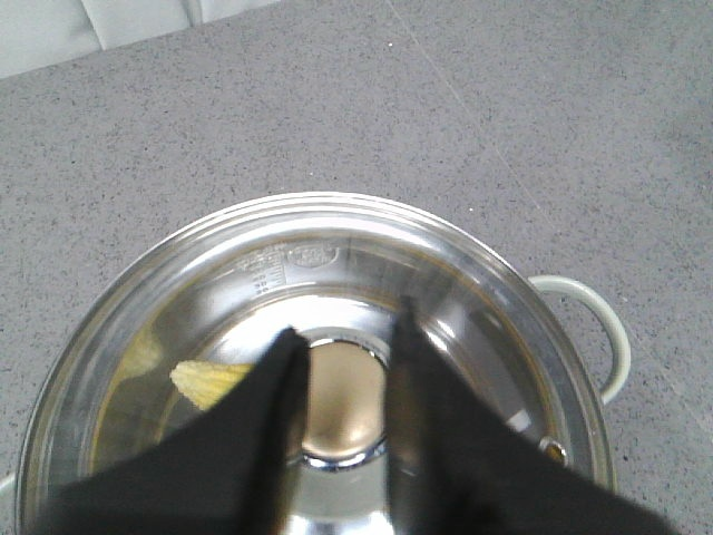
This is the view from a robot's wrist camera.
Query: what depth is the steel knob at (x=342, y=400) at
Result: 17.8 cm, roughly.
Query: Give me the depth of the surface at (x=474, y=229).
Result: The camera is 43.6 cm from the surface at (x=474, y=229).
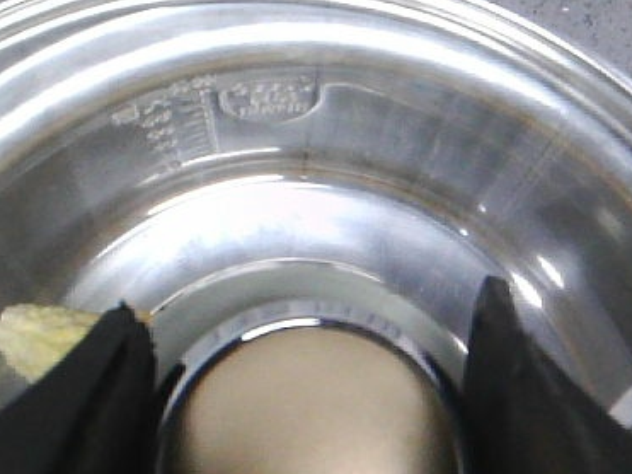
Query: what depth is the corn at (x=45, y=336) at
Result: 23.1 cm, roughly.
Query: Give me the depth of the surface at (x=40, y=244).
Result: The camera is 22.8 cm from the surface at (x=40, y=244).
